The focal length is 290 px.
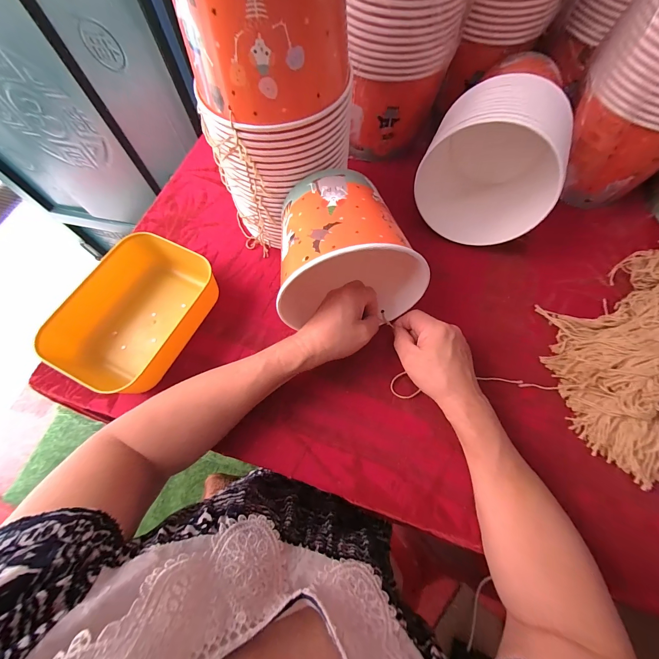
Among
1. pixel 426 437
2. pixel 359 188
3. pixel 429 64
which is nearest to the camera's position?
pixel 359 188

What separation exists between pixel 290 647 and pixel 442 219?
19.20 inches

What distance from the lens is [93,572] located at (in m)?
0.18

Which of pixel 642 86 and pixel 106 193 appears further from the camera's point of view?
pixel 106 193

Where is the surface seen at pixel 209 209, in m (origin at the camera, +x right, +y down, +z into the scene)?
(-0.199, -0.199, 0.475)

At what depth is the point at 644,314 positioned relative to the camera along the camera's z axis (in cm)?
34.2

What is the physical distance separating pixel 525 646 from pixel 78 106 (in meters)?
1.03

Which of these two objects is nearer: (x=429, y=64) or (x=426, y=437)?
(x=426, y=437)

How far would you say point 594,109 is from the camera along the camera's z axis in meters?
0.35

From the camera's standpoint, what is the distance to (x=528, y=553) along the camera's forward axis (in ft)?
0.82

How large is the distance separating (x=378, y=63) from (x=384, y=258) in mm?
257

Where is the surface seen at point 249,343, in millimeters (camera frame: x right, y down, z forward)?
(-107, 19, 385)

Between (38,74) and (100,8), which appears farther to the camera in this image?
(38,74)

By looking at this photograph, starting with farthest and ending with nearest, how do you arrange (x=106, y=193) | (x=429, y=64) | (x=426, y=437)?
(x=106, y=193), (x=429, y=64), (x=426, y=437)

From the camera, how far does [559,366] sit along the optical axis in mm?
360

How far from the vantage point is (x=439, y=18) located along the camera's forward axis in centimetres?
33.1

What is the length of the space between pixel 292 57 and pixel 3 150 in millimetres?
1064

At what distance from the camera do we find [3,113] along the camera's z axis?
66.1 cm

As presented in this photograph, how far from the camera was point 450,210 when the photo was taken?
432 millimetres

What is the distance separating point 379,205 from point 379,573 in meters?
0.36

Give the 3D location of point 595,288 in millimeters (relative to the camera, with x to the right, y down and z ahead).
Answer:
(381, -58, 409)

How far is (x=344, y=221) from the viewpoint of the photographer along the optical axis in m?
0.27

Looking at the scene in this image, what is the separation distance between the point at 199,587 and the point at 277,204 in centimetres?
36.5
